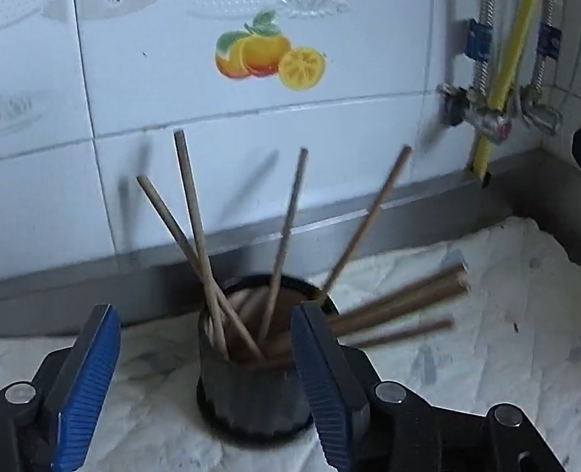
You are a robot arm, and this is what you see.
Question: I want to know how far the dark holder located at 254,394 is from the camera. [centimeters] Leave out the unit.
Answer: 28.6

Question: Depth to the white cloth located at 511,383, please. [centimeters] Leave out the unit.
Answer: 38.5

Question: How far into the scene is the surface at 287,22, counting from the camera (centimeters)? Leave out the unit.
Answer: 30.6

Question: Tell me the distance between the white cloth located at 511,383 and the surface at 259,120. [centimeters] Leave out the unit.
Answer: 37.2

Question: Are the camera and the surface at 18,181 separated by more than 20 centimeters?
Answer: Yes

Question: What's the camera's distance to the surface at 7,10 (centimeters)? Leave out the unit.
Answer: 19.9

